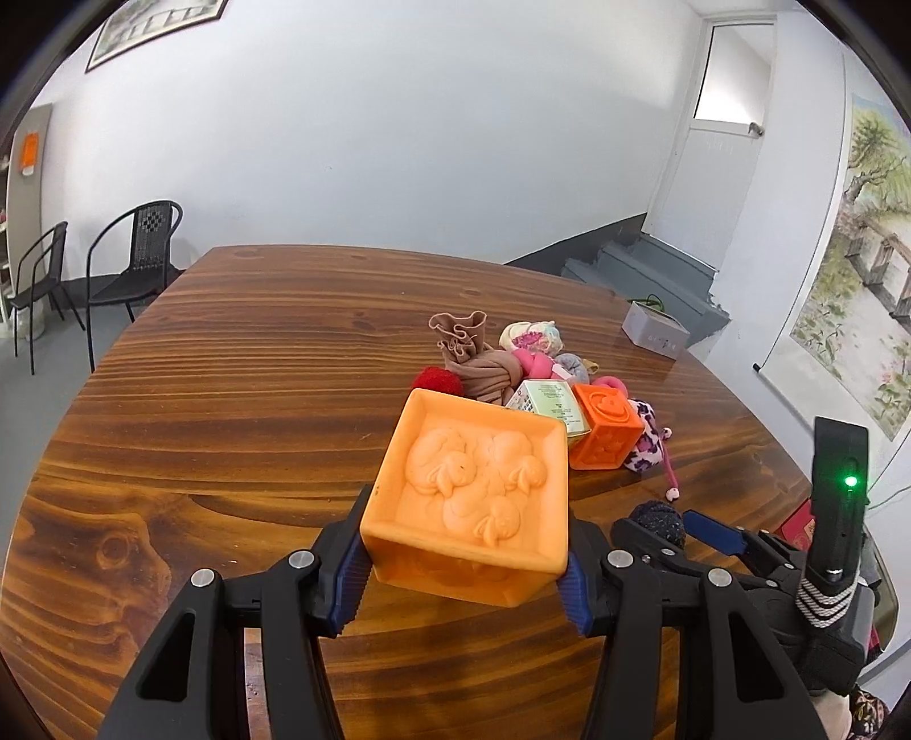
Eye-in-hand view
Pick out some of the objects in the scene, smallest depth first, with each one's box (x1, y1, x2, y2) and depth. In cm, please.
- white green box: [506, 380, 590, 444], 25.8 cm
- red yarn ball: [412, 367, 464, 396], 27.2 cm
- brown fabric scrunchie: [429, 311, 523, 405], 29.0 cm
- pink fabric bundle: [512, 348, 571, 380], 30.1 cm
- gray cardboard box: [622, 302, 690, 359], 53.8 cm

